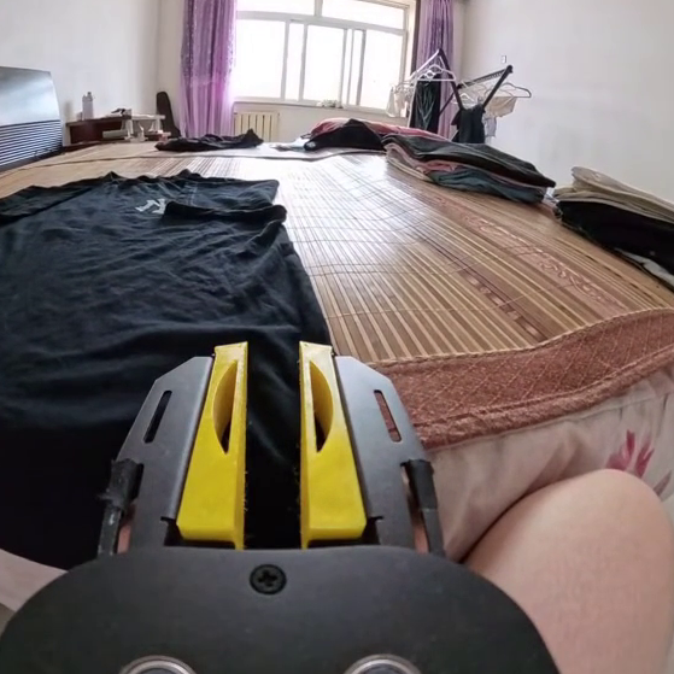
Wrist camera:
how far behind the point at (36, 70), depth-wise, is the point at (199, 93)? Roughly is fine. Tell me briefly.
About 3.1 m.
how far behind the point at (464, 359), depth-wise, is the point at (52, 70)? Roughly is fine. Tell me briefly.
About 1.5 m.
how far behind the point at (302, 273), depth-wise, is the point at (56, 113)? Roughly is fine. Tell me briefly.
About 1.6 m.
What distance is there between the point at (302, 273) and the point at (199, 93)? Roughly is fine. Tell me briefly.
Close to 6.5 m.
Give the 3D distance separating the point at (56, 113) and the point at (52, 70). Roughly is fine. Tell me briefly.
Looks like 0.5 m.
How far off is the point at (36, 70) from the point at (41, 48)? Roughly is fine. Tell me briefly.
Somewhere around 0.3 m.
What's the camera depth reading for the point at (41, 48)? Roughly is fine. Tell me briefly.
About 1.7 m from the camera.
